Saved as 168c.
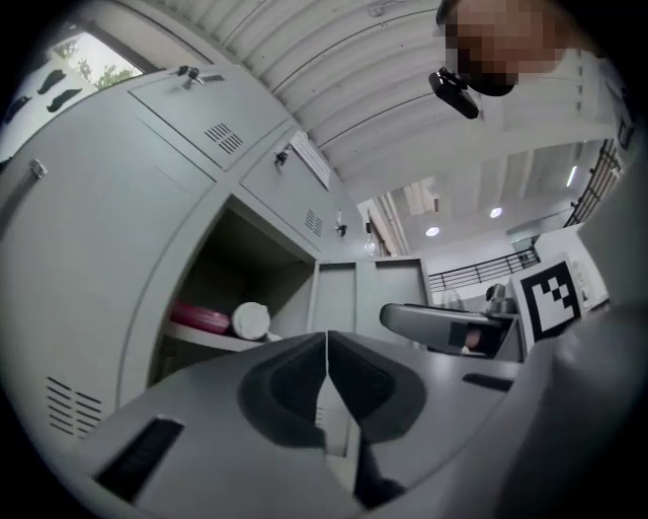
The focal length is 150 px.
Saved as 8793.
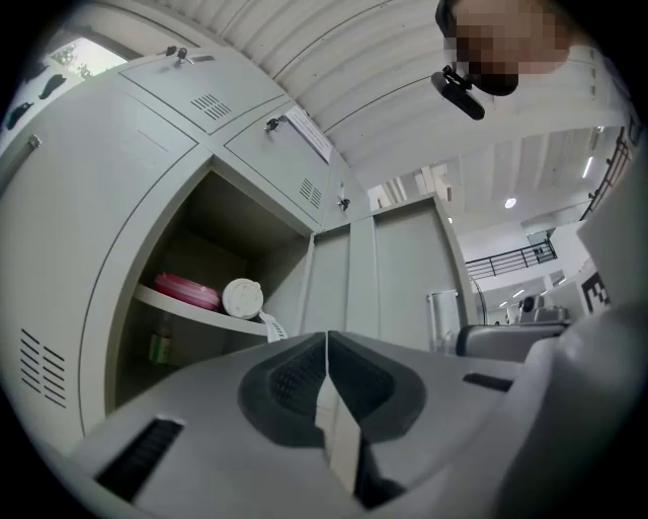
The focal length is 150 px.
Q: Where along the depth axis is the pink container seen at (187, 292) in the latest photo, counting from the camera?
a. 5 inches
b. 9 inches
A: b.
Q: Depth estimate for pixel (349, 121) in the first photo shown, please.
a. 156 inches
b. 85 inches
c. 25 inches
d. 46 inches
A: d.
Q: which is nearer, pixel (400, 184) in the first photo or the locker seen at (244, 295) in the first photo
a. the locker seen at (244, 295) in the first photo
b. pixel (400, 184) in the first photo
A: a.
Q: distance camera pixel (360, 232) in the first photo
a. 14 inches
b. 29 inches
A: b.
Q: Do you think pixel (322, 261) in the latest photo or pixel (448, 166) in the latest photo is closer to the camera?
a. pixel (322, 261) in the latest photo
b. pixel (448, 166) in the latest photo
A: a.
